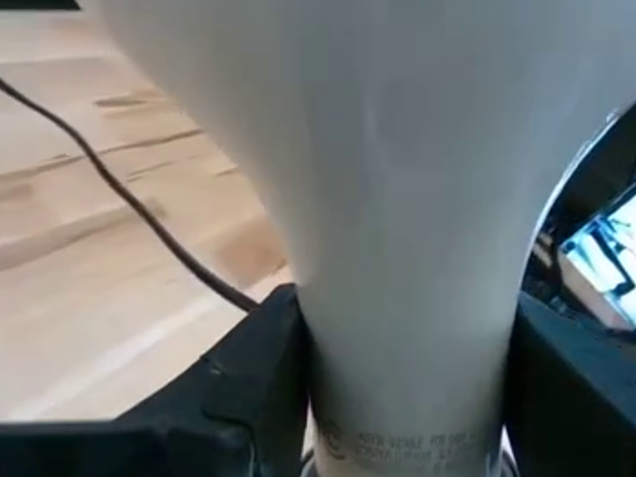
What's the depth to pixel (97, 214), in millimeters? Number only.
346
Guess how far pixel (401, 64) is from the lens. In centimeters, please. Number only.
5.9
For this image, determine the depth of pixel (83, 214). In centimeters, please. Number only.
34.0
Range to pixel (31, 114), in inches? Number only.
14.3
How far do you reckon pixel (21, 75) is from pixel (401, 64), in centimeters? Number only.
38.7
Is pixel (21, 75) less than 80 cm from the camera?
Yes
